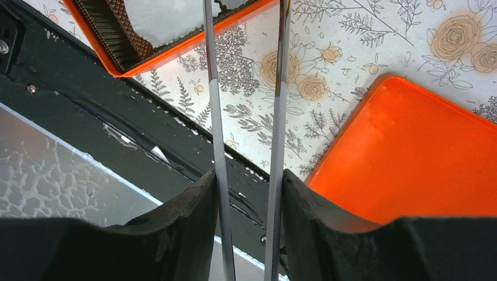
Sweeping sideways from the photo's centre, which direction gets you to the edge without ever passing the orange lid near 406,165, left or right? Left
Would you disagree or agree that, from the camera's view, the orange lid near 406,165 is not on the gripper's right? Disagree
